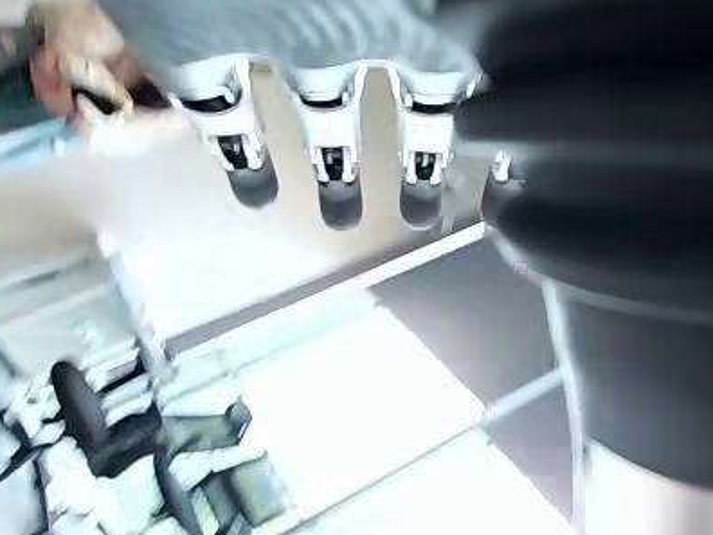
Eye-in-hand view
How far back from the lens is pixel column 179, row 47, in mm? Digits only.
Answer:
108
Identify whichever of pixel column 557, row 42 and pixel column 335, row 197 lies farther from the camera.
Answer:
pixel column 335, row 197
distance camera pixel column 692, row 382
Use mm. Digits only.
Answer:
61
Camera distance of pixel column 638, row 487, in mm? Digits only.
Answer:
67
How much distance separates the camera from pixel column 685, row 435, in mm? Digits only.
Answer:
62
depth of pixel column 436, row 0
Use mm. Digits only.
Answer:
67
